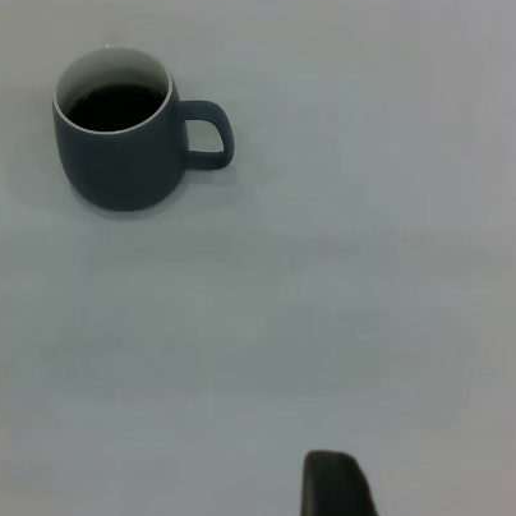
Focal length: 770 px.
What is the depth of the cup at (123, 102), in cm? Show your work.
Actual size ≈ 11.0 cm
Edge pixels: (96, 52), (170, 190)
Size in the image = √((170 − 96)² + (190 − 52)²) = 157 px
Distance = focal length × actual size ÷ size in the image = 770 × 11.0 ÷ 157 = 53.9 cm
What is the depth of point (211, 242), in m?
0.562
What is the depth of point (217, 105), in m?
0.567
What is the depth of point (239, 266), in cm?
55.2
